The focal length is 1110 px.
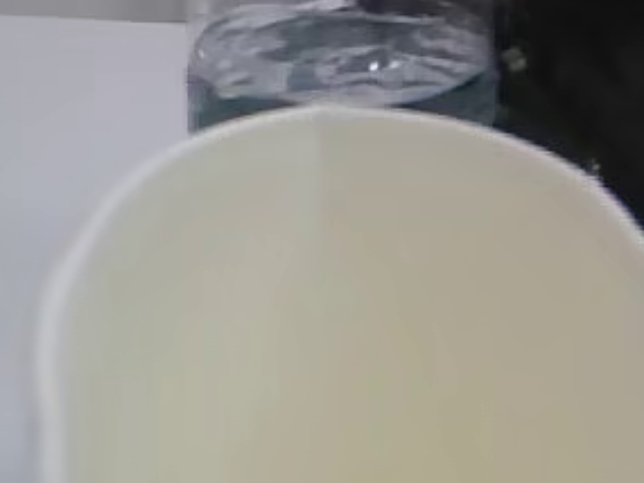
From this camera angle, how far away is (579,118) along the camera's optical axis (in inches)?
9.80

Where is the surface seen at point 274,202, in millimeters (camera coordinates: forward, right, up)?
(116, -5, 4)

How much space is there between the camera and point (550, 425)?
0.119 m

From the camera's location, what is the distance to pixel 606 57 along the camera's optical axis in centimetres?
25.6

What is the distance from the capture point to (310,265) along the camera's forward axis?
0.399ft

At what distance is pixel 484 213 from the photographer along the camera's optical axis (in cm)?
11.6

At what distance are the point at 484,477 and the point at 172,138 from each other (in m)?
0.381

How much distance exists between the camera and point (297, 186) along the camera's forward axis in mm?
116

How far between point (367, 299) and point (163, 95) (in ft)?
1.404

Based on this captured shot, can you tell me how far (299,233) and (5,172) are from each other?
0.369m

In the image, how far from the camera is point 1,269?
397 millimetres

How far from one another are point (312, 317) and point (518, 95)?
0.510 ft

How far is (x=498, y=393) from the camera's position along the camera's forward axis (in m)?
0.123

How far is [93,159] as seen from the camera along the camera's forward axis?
476 millimetres

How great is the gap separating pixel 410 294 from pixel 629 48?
153 mm

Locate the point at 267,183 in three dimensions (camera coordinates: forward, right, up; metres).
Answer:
(0.114, -0.006, 0.006)

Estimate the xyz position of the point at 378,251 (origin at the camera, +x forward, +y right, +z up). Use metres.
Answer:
(0.121, 0.006, -0.001)
